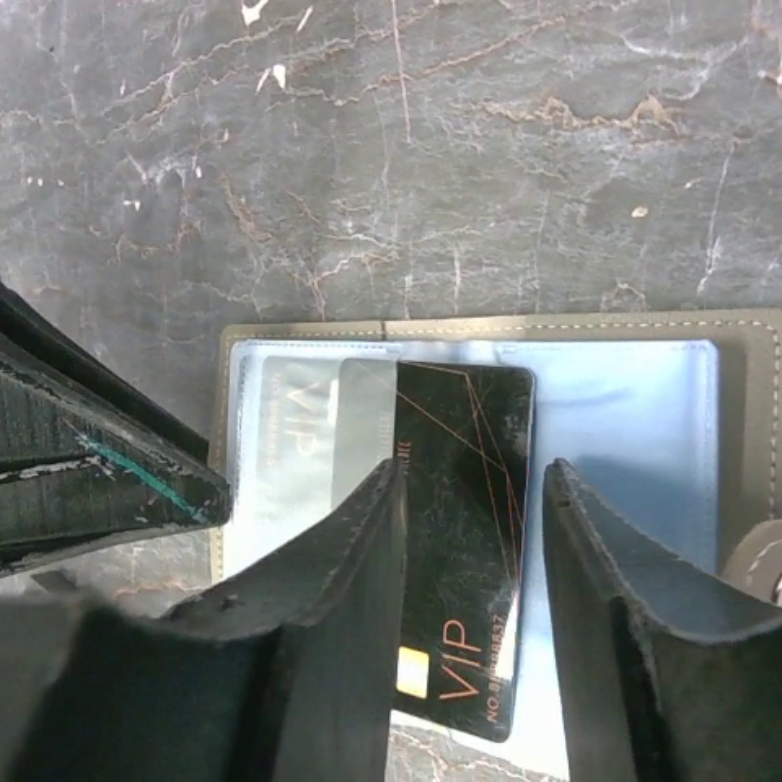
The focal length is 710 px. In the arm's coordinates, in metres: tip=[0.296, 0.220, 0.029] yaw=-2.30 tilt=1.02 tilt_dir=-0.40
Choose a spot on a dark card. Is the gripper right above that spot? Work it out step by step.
Dark card: at (463, 408)
Spot straight below the gripper: (494, 469)
Offset right in the picture: about -0.008 m
Offset up in the picture: about 0.014 m
Picture right, in the arm's axes = (cos(yaw), sin(yaw)) = (cos(-2.30), sin(-2.30)) = (-0.666, -0.746)
Picture up, in the arm's axes = (-sin(yaw), cos(yaw)) = (0.746, -0.666)
Move = offset right * picture right + offset up * picture up = -0.008 * (-0.666, -0.746) + 0.014 * (0.746, -0.666) = (0.016, -0.003) m
New position = tip + move = (0.296, 0.220) + (0.016, -0.003) = (0.312, 0.217) m
Distance to move = sqrt(0.016^2 + (-0.003)^2) = 0.016 m
Lined up (within 0.02 m)? 0.016 < 0.02, so yes
